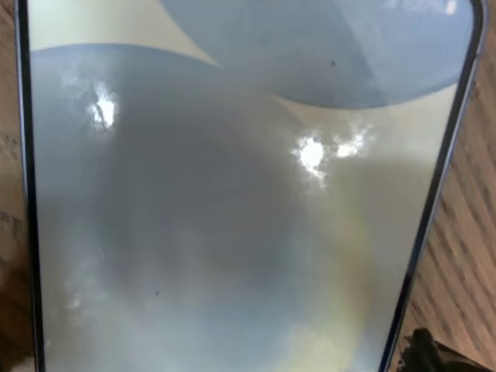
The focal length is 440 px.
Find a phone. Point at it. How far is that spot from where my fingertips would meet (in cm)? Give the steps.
Where the fingertips would meet: pixel (199, 359), depth ≈ 9.5 cm
Phone: pixel (245, 90), depth ≈ 7.5 cm
Forward = object depth − fingertip depth = 7.5 − 9.5 = -2.0 cm
Right of the fingertips ≈ 0.8 cm
Down from the fingertips ≈ -5.4 cm
Total distance = √(forward² + right² + down²) = √((-2.0)² + 0.8² + (-5.4)²) = 5.8 cm
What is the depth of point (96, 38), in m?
0.07
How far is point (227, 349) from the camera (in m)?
0.09
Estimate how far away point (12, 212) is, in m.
0.09
